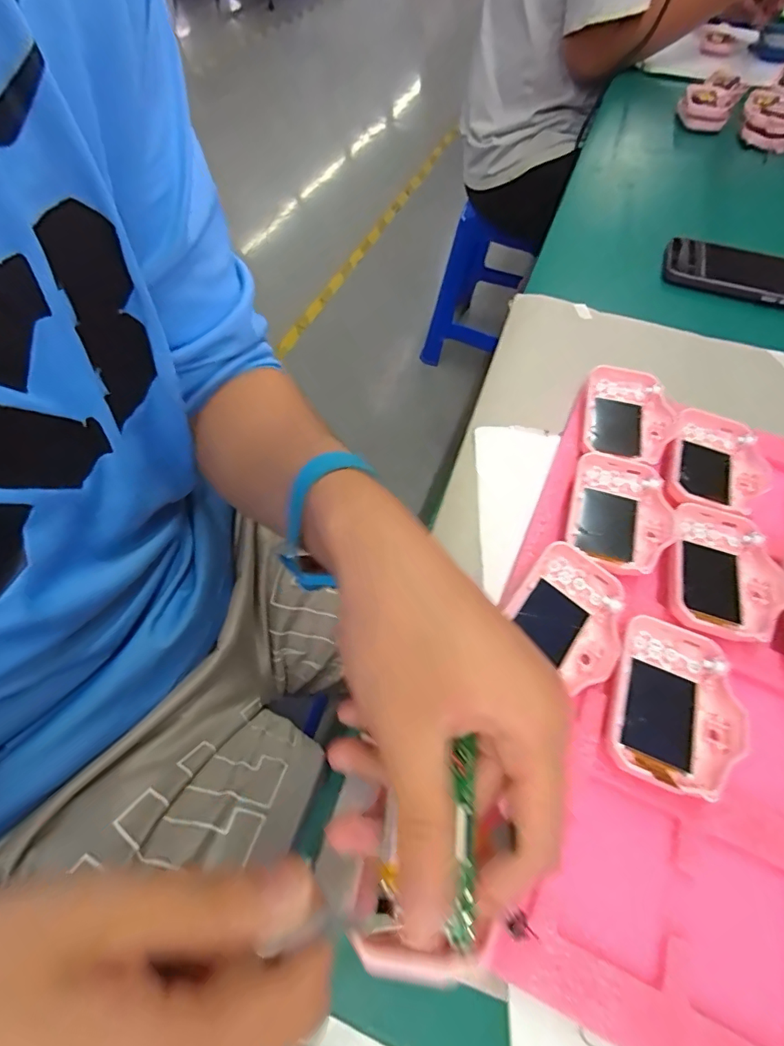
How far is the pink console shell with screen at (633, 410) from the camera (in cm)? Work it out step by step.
Opposite edges: (583, 405), (673, 423)
Real size ≈ 6.6 cm
Size in pixels = √((673 - 583)² + (423 - 405)²) = 92 px
Focal length ≈ 510 px
Depth = focal length · real size / size in pixels = 510 · 6.6 / 92 = 36.6 cm
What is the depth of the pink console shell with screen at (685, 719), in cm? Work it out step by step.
Opposite edges: (697, 633), (659, 787)
Real size ≈ 8.1 cm
Size in pixels = √((697 - 659)² + (787 - 633)²) = 159 px
Depth = focal length · real size / size in pixels = 510 · 8.1 / 159 = 26.0 cm
